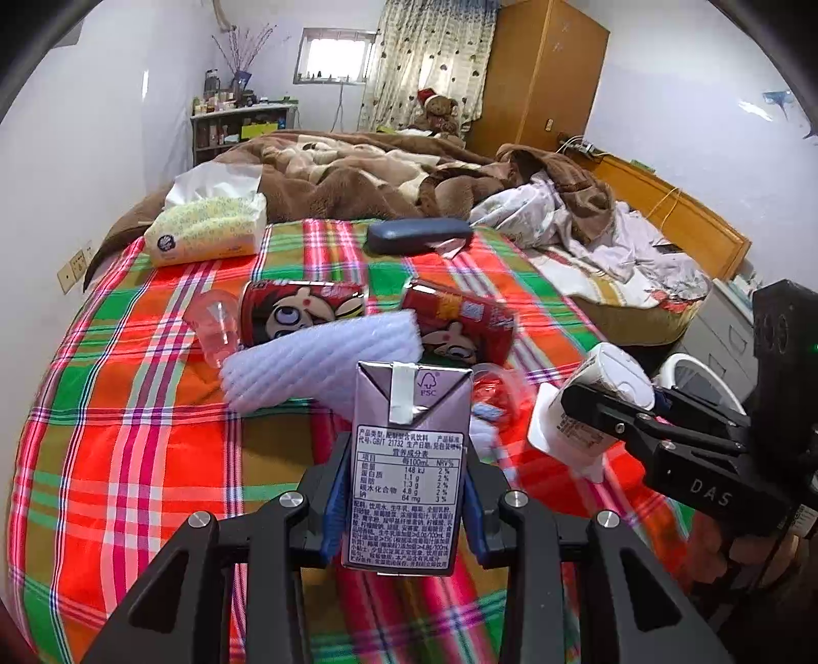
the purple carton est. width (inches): 1.3
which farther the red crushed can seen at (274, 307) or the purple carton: red crushed can
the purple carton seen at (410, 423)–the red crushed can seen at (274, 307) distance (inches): 5.2
